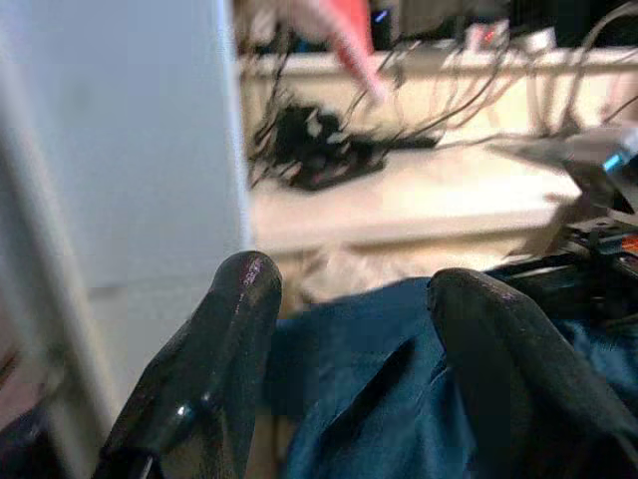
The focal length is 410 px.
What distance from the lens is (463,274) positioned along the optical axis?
0.303ft

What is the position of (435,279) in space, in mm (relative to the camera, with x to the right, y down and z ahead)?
(29, 10, 105)

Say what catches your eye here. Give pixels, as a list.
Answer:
- denim (379, 400)

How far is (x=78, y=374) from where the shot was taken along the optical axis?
1.105ft

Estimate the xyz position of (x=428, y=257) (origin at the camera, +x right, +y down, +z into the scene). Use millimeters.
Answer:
(165, 26, 625)

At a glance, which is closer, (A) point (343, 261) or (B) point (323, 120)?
(A) point (343, 261)

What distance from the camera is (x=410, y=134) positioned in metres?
0.951

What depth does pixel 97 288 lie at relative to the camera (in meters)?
0.310

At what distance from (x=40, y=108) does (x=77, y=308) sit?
14.8 cm

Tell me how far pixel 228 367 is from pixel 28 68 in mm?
277

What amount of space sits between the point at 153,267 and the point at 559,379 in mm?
308

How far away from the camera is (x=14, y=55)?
0.794 feet

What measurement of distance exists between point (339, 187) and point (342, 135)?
15.9 centimetres

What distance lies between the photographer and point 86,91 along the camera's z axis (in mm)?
261

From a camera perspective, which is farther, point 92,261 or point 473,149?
point 473,149

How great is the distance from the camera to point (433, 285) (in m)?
0.106

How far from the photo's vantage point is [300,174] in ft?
2.508

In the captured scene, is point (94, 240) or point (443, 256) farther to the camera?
point (443, 256)
